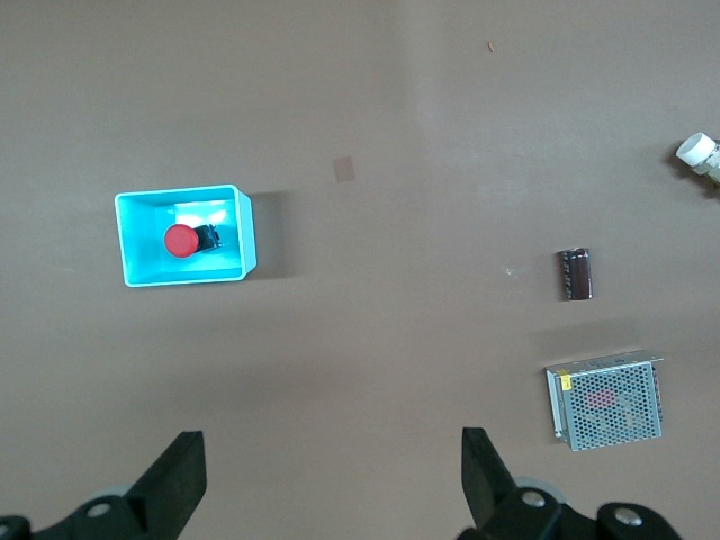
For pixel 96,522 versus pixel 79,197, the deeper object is pixel 79,197.
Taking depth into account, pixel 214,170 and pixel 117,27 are 21.3 centimeters apart.
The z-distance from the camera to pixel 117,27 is 54.2 centimeters.
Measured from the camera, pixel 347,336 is 57.1 centimeters away.
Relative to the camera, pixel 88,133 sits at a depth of 55.8 centimeters.
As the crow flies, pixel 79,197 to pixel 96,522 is 58.6 centimeters.
